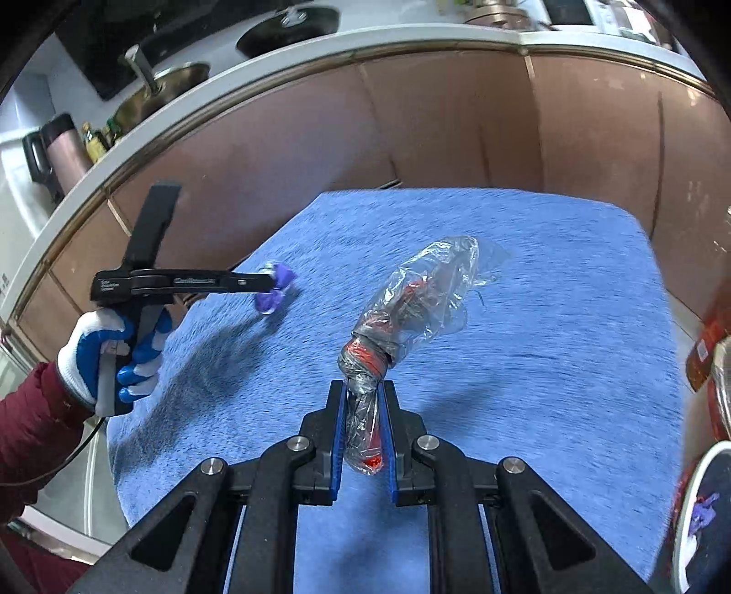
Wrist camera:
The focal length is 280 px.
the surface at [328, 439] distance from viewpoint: 81mm
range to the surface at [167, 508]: 44mm
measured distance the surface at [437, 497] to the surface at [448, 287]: 90mm
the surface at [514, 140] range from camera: 648mm
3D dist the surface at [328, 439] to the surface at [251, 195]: 560mm
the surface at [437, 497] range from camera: 56mm
